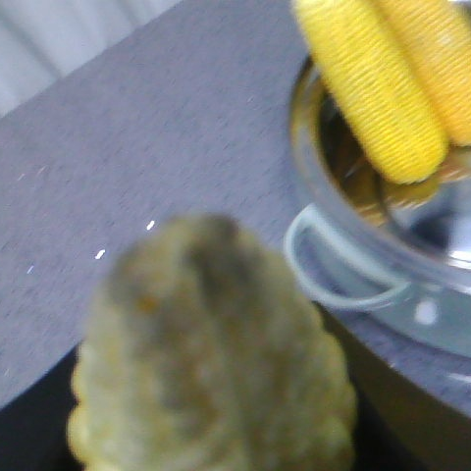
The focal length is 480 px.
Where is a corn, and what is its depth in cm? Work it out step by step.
Location: (358, 58)
Opposite edges: (335, 101), (407, 63)
Apparent span = sqrt((407 - 335)^2 + (101 - 63)^2) = 81 px
Real span: about 5.4 cm
Depth = focal length * real span / apparent span = 480 * 5.4 / 81 = 32.0 cm
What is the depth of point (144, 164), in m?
0.510
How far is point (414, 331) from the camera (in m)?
0.292
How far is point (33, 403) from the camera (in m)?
0.074
